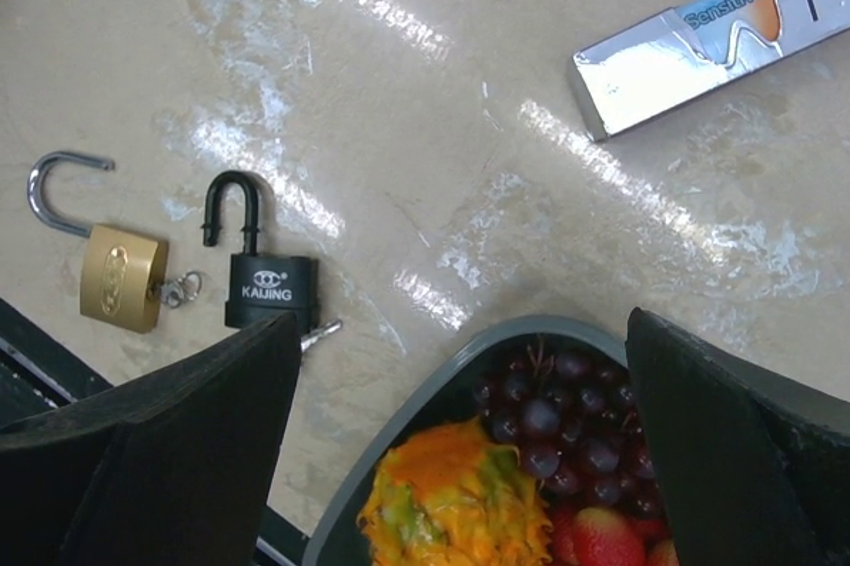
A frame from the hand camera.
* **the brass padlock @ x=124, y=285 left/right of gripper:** left
